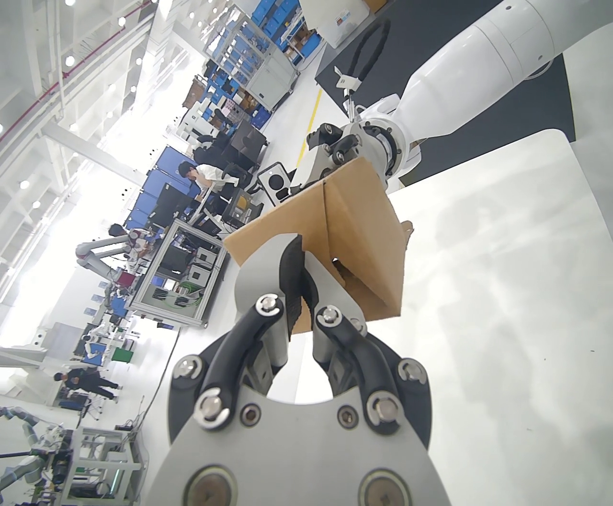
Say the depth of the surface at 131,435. About 316.0 centimetres
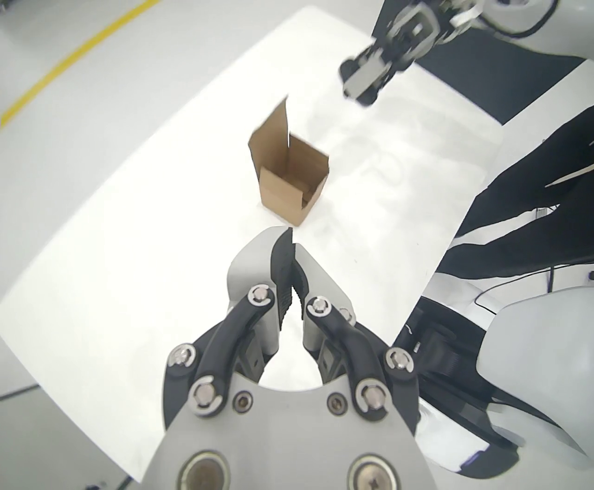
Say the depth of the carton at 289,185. About 29.7 centimetres
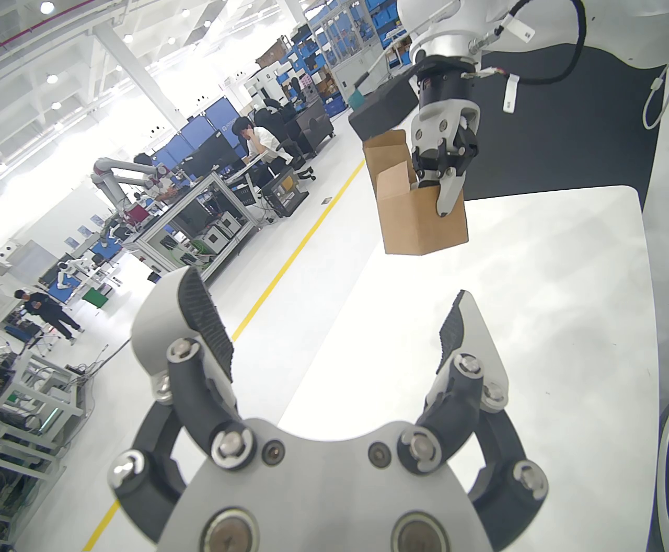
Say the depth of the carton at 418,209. About 31.4 centimetres
